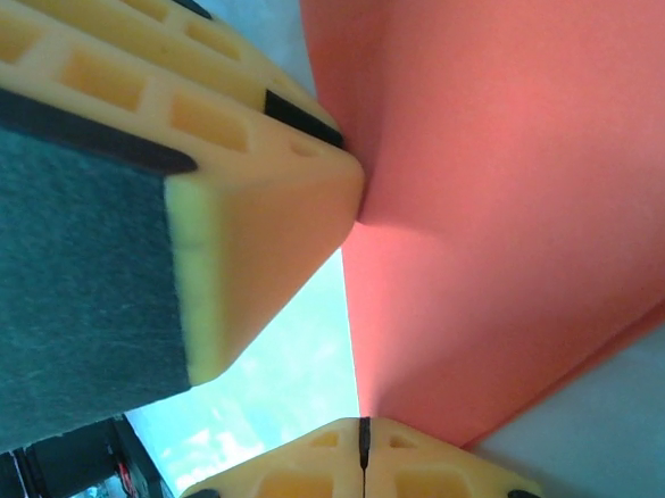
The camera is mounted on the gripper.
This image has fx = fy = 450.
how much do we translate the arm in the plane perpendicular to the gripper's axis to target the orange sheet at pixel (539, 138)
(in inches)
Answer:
right: 0.8 in / up: 2.5 in
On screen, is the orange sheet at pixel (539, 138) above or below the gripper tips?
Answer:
above
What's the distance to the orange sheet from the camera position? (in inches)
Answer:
approximately 2.2 in
